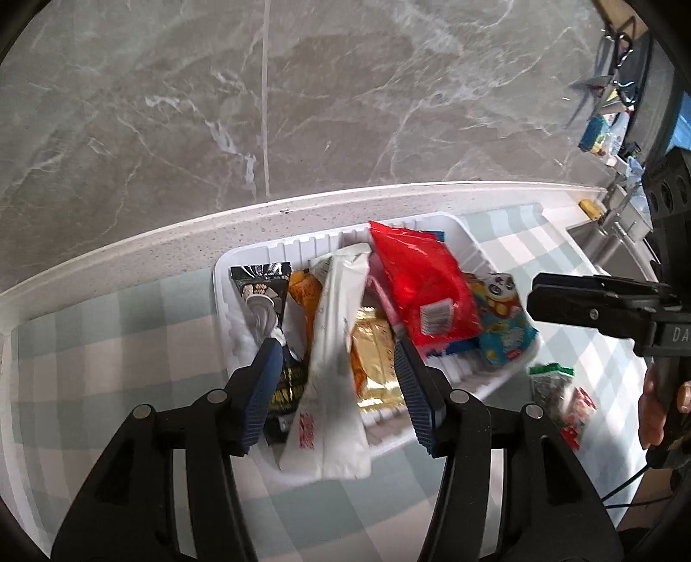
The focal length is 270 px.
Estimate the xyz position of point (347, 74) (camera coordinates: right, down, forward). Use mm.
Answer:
(8, -177, 182)

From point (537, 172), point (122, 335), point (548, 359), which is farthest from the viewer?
point (537, 172)

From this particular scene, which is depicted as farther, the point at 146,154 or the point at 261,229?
the point at 261,229

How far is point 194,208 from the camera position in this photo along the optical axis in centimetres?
23.1

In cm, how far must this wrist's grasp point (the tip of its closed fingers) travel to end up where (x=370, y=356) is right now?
10.1

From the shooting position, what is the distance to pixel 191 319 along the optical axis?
243mm

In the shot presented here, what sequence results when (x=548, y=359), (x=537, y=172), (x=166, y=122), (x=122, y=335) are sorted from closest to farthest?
1. (x=166, y=122)
2. (x=122, y=335)
3. (x=548, y=359)
4. (x=537, y=172)

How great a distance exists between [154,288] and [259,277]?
0.439ft

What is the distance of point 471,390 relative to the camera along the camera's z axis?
0.687 feet

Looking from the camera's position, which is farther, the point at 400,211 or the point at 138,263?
the point at 400,211

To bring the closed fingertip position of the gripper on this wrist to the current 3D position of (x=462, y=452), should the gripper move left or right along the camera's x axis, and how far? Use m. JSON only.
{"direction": "right", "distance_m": 0.031}

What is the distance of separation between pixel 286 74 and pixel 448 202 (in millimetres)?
279

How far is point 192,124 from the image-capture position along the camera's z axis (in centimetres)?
16.7

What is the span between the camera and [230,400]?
73 millimetres

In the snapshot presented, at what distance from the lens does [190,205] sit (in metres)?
0.227

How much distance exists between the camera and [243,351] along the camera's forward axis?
21.3 centimetres

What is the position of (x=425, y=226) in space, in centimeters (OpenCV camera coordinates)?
(11.4, -6.9, 33.4)

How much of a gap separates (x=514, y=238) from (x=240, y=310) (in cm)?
45.1

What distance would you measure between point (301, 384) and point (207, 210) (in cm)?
18.8

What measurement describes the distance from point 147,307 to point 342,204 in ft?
0.810

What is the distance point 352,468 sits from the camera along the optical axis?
15.0 centimetres

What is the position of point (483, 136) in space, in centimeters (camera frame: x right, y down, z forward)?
(20.1, -19.7, 29.2)

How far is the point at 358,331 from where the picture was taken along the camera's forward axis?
0.780ft

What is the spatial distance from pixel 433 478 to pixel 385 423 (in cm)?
7.3

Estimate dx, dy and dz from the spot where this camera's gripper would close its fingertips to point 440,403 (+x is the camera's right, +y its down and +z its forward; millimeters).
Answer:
(32, 4, -58)

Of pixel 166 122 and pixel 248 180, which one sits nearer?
pixel 166 122

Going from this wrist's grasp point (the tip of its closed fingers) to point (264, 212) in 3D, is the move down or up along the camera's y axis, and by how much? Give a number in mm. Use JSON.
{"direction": "up", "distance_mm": 102}
